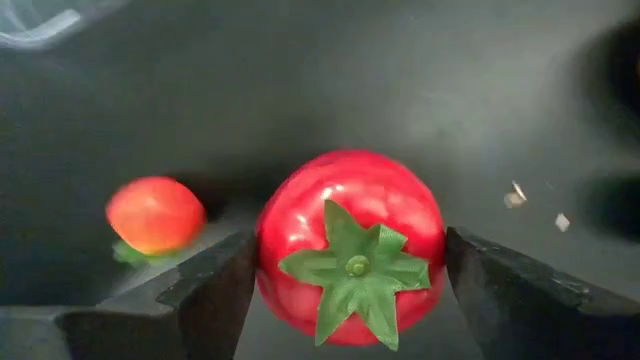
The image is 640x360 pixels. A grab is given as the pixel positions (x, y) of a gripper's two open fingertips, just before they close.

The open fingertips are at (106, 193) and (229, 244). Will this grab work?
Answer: Yes

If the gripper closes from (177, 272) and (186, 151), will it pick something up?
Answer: Yes

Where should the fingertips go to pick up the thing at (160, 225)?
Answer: [[134, 158], [204, 260]]

